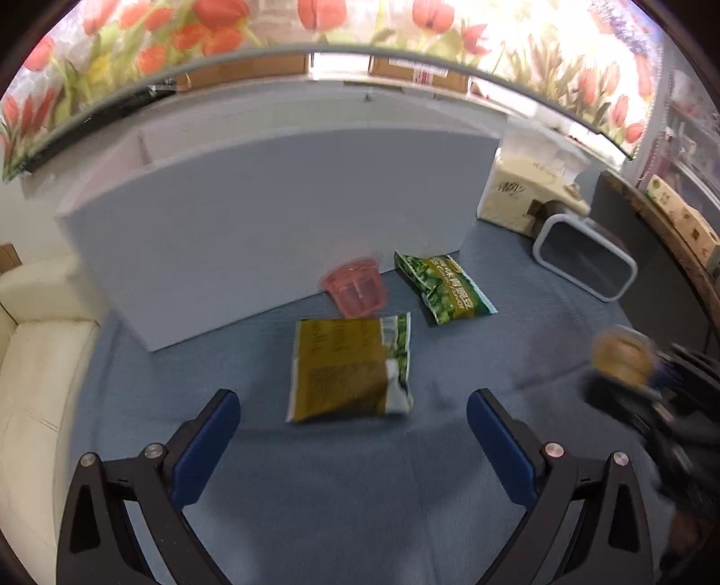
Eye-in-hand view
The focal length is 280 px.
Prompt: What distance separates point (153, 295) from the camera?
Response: 129 mm

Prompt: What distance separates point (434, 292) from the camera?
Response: 189 mm

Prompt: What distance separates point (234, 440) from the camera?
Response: 132 mm

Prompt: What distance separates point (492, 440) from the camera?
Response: 85 mm

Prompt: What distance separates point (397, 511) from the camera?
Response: 116 mm

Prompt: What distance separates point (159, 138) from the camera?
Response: 195 mm

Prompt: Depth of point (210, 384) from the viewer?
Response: 151 mm

